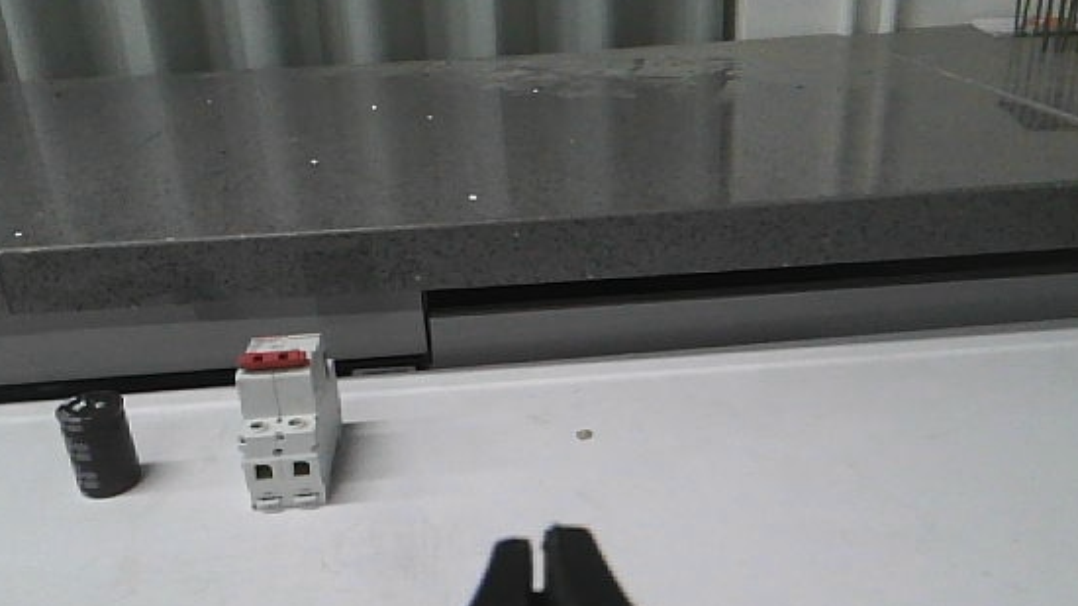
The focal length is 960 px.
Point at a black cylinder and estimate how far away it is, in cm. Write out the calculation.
Location: (98, 448)
Endpoints: (85, 393), (114, 497)
Size in the image = sqrt((114 - 85)**2 + (497 - 393)**2) = 108 px
True size ~ 5.4 cm
Distance = focal length * true size / size in the image = 960 * 5.4 / 108 = 48.0 cm
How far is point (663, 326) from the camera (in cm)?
59.3
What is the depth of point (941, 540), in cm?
42.4
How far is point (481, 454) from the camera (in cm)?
50.4
